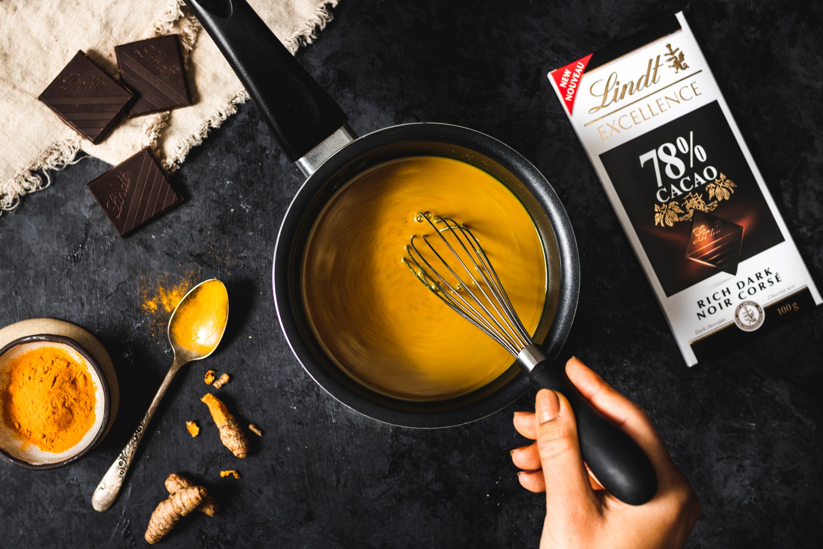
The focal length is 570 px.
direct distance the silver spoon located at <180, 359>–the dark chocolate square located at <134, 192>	9.8 centimetres
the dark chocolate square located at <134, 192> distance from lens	32.3 centimetres
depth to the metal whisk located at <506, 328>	29.3 centimetres
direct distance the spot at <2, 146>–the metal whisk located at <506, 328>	30.4 centimetres
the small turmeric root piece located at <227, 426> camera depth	32.4 centimetres
